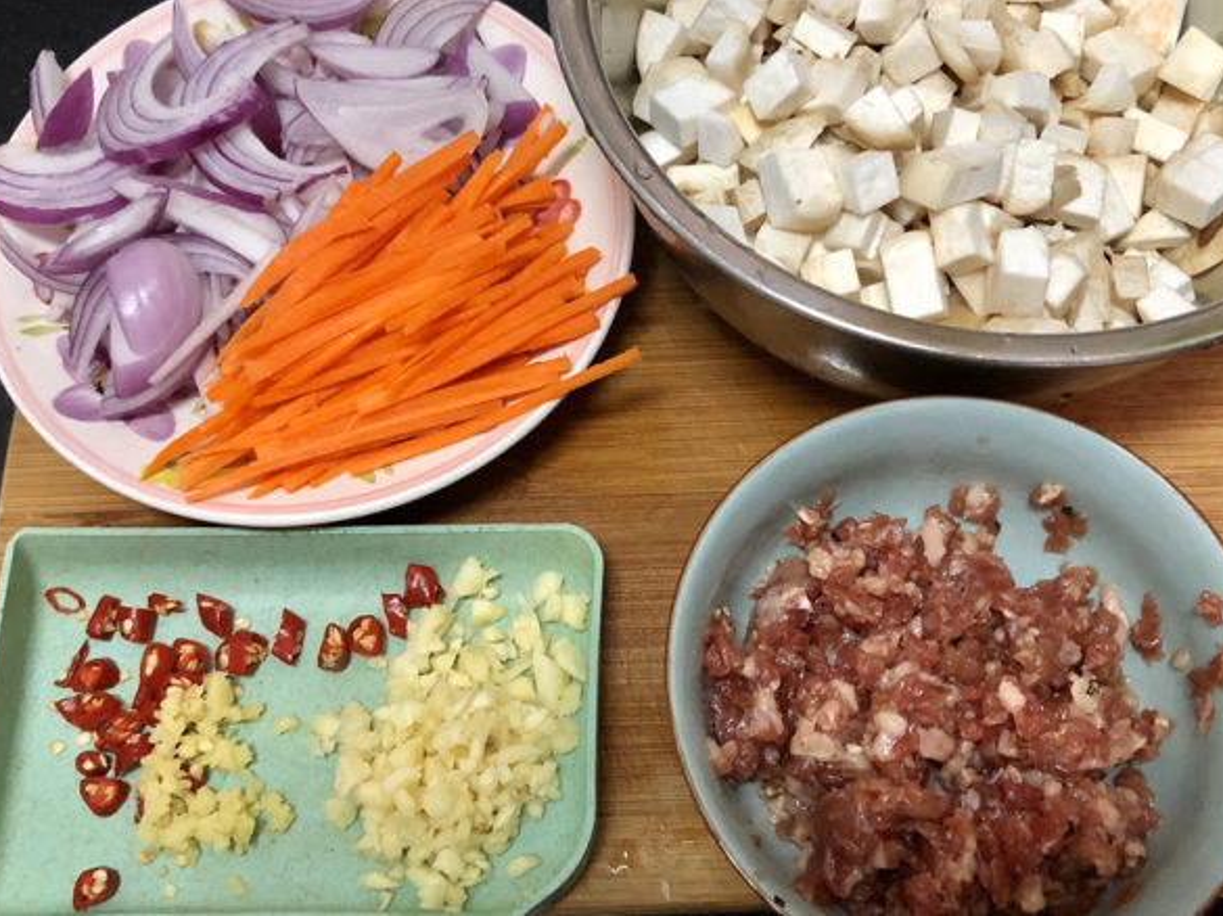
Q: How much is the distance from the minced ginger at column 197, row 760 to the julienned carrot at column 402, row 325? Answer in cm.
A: Around 13.2 cm, point to point.
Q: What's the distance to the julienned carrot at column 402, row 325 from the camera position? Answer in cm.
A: It's about 42.1 cm away.
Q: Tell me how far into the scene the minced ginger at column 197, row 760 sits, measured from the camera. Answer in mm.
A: The camera is 414 mm from the minced ginger at column 197, row 760.
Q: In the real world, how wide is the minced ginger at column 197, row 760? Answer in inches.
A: My estimate is 1.6 in.
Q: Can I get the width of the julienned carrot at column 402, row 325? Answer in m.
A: Approximately 0.074 m.
